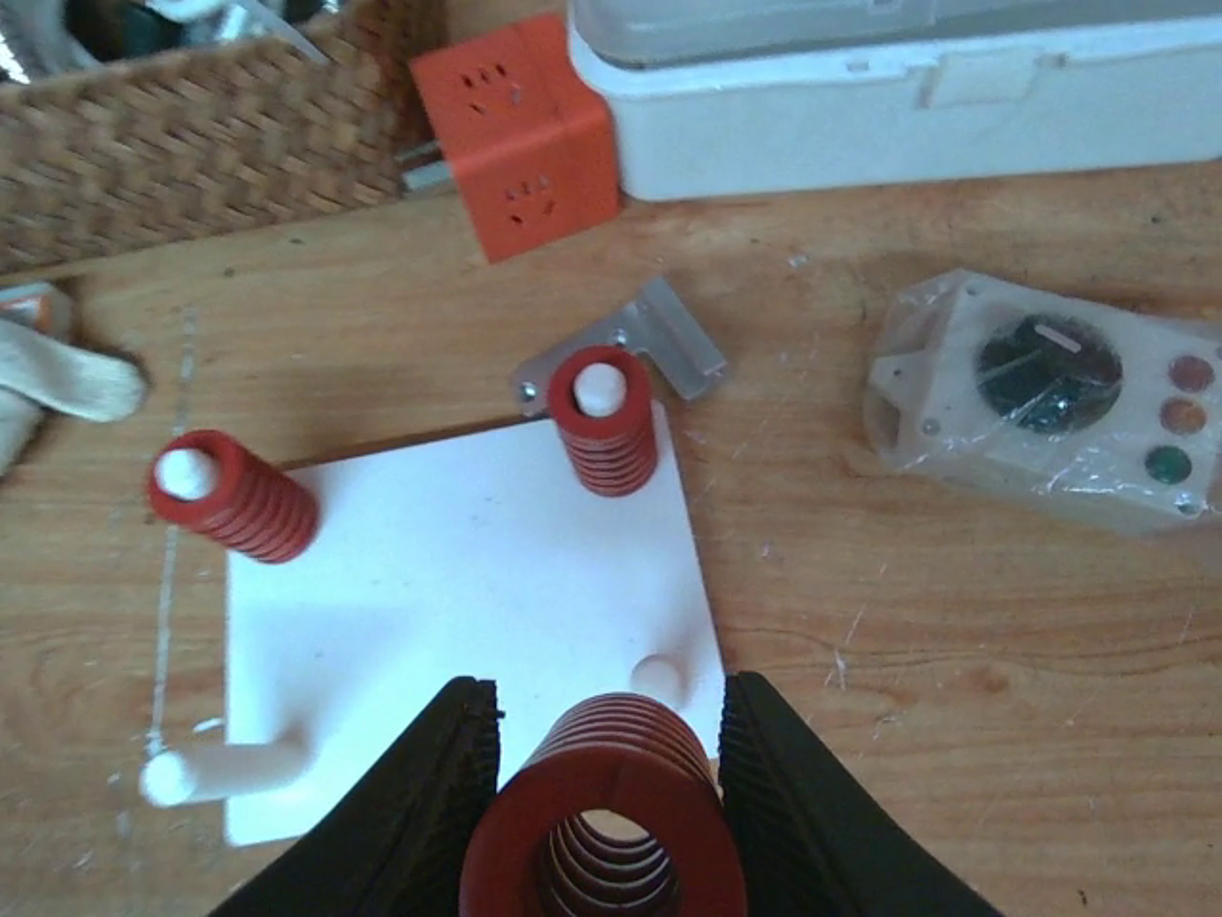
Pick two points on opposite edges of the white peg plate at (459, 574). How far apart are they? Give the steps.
Real size ≈ 16.1 cm
Edges: (223, 665), (702, 575)
Size in the image = √((702 - 223)² + (665 - 575)²) = 487 px
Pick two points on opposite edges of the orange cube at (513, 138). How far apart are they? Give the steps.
Real size ≈ 5.8 cm
Edges: (450, 163), (605, 103)
Size in the image = √((605 - 450)² + (163 - 103)²) = 166 px
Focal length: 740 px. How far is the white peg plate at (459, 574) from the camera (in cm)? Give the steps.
Depth = focal length × real size / size in the image = 740 × 16.1 / 487 = 24.5 cm
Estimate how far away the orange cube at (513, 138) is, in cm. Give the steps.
Depth = focal length × real size / size in the image = 740 × 5.8 / 166 = 25.9 cm
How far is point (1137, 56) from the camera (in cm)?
23.7
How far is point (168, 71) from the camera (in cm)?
24.3
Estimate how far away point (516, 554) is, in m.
0.248
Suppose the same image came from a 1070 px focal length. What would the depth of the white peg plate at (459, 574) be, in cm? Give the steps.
Depth = focal length × real size / size in the image = 1070 × 16.1 / 487 = 35.4 cm
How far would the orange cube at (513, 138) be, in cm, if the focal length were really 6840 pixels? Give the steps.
Depth = focal length × real size / size in the image = 6840 × 5.8 / 166 = 239.0 cm
